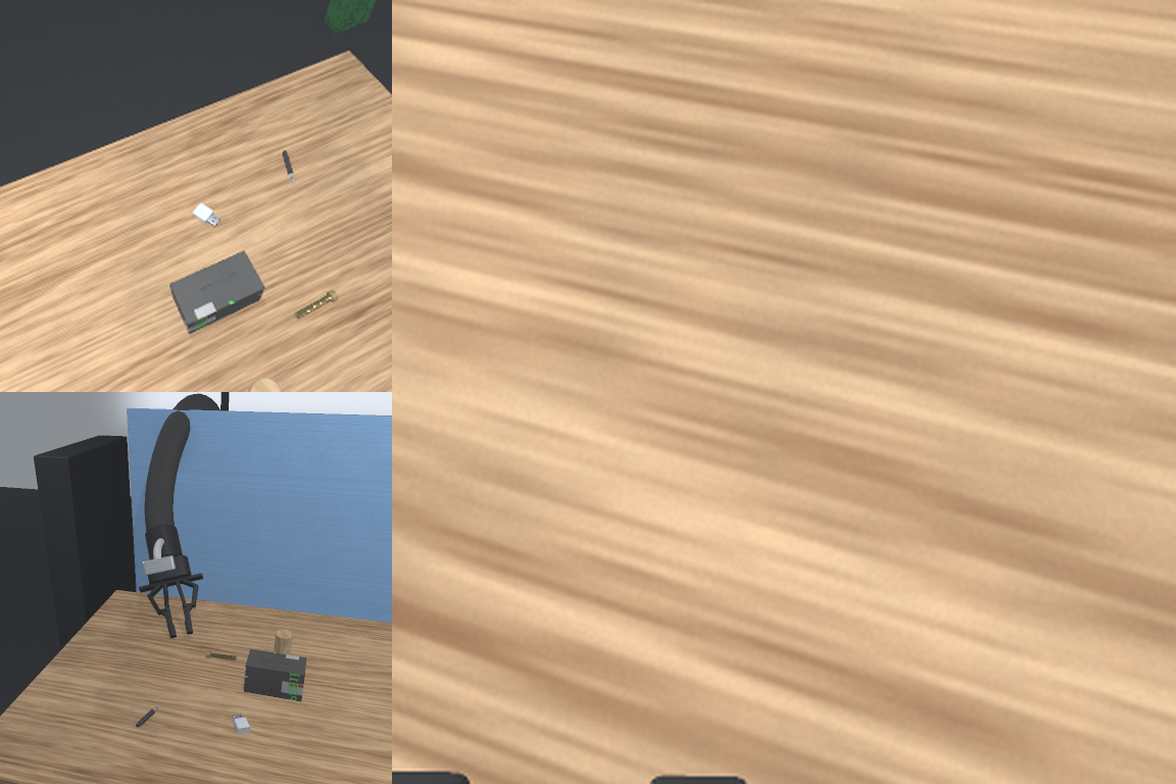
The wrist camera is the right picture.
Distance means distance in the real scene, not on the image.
- Tell me how far it is between point (x=583, y=178) and point (x=1061, y=537).
- It's about 0.089 meters.
- Compute the depth of point (x=1061, y=537) in camera coordinates.
- Estimated at 0.135 meters.
- Camera distance of point (x=888, y=728)?
- Its depth is about 0.126 meters.
- Between point (x=1064, y=710) and point (x=583, y=178), what's closest to the camera?
- That's point (x=1064, y=710).
- Checking: how far is point (x=438, y=381) from my camera right now?
- Around 0.152 meters.
- Give the depth of point (x=829, y=149) relative to the camera.
- 0.163 meters, roughly.
- Say how far point (x=438, y=381) is from point (x=1064, y=710).
- approx 0.096 meters
